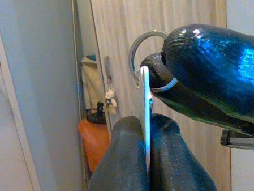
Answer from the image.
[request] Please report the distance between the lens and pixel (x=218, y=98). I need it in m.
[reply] 0.074 m
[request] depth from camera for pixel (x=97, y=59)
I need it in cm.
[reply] 98.1 cm
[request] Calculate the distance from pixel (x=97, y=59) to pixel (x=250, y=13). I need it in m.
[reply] 0.592 m
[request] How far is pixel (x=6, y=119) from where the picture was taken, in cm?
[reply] 88.7 cm
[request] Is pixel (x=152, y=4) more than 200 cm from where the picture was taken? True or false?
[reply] False
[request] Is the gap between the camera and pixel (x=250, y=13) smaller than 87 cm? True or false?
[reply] True
